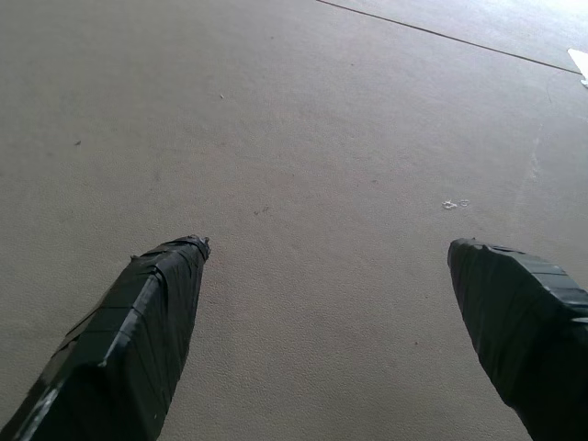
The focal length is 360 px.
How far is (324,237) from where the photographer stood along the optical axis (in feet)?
0.478

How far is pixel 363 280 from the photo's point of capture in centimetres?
13.7

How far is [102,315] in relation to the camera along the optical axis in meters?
0.061

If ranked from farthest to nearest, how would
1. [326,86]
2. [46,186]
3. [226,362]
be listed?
[326,86] > [46,186] > [226,362]

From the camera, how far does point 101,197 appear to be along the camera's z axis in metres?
0.136

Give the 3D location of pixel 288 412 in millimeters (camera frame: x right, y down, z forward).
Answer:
(0, 56, 105)

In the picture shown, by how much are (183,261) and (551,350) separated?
7.5 centimetres

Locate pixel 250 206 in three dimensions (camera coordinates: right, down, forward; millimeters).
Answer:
(-16, -6, 149)

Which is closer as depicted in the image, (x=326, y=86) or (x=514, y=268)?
(x=514, y=268)

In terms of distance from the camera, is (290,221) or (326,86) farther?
(326,86)

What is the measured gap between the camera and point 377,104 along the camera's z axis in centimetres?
21.1

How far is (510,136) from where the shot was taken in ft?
0.724

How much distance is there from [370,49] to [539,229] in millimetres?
159

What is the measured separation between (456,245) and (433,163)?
0.104 meters

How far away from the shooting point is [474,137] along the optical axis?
212mm

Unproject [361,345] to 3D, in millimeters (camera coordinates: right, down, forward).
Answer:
(24, 42, 121)

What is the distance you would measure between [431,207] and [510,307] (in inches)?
3.97

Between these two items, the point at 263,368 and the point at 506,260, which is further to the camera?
the point at 263,368

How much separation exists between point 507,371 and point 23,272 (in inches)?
5.36

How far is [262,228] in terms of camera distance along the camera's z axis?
5.64 inches

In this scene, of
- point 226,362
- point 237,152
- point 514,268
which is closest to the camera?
point 514,268

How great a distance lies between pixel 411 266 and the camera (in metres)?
0.145

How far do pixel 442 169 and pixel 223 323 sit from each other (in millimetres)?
137
